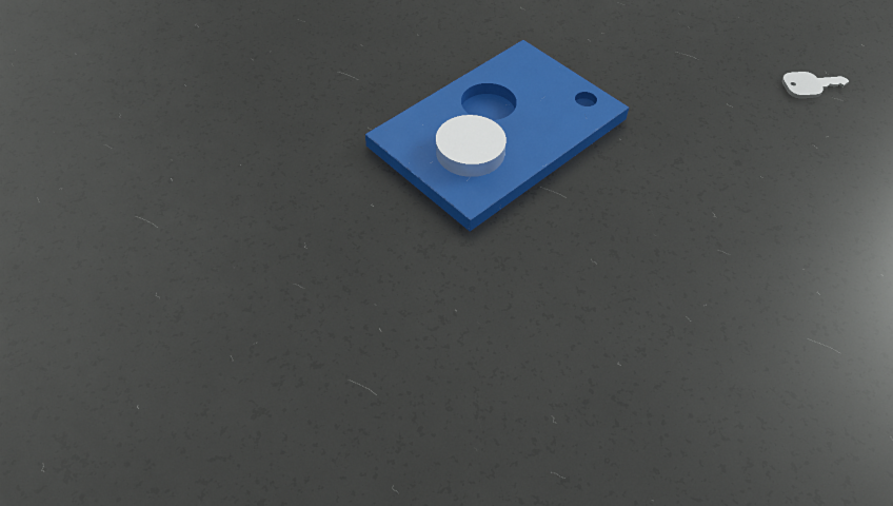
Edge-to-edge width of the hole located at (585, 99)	0.015 m
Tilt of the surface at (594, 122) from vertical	89°
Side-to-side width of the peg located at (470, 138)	0.043 m
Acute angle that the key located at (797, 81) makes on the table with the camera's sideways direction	7°
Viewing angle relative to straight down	38°
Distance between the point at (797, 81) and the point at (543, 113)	0.184 m
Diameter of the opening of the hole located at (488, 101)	0.036 m
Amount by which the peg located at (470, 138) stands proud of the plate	0.011 m
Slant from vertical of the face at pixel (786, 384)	90°
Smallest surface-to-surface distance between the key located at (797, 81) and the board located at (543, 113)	0.119 m
